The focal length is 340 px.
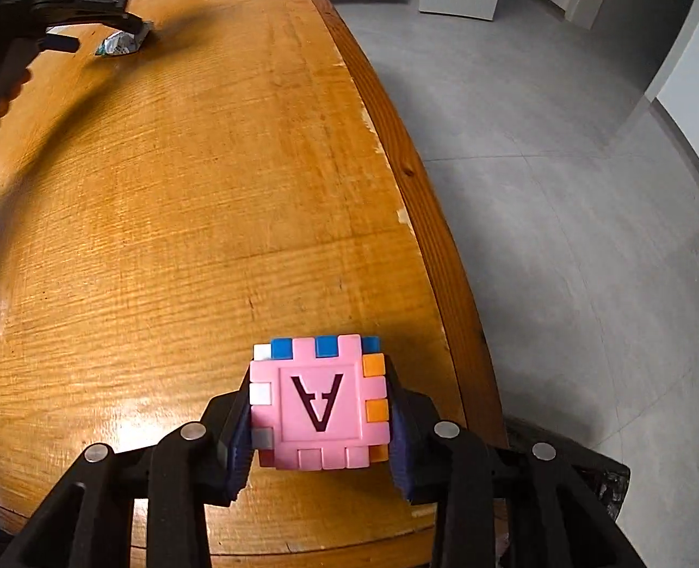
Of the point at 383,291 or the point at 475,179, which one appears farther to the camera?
the point at 475,179

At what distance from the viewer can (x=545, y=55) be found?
1.031 m

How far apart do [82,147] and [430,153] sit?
2.363ft

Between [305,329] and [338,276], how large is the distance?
2.6 centimetres

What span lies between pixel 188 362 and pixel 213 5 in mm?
374

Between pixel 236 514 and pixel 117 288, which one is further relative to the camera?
pixel 117 288

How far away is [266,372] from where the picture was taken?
9.0 centimetres

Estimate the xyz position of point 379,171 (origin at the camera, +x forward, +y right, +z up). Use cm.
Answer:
(15.7, 1.5, 5.5)

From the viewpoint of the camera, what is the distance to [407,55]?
914 millimetres

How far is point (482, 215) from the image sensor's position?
2.219 ft

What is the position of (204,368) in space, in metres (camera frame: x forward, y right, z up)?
(0.121, -0.057, -0.034)

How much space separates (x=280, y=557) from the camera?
3.76 inches

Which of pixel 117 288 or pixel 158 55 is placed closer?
pixel 117 288

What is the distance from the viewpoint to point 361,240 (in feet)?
0.470

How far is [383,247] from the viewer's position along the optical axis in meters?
0.142

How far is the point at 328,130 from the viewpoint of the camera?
0.167 metres

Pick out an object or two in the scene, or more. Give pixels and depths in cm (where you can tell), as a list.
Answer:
- black trash bag (591, 477)
- pink foam cube (319, 404): 8.7 cm
- wrapper (120, 43): 20.0 cm

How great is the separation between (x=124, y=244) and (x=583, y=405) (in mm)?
759
